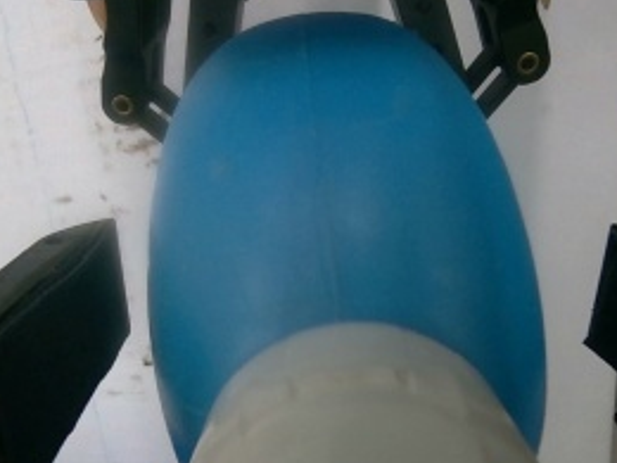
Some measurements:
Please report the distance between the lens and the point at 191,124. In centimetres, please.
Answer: around 8.4 cm
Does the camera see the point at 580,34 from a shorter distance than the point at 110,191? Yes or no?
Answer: yes
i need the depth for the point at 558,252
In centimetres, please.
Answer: around 25.9 cm
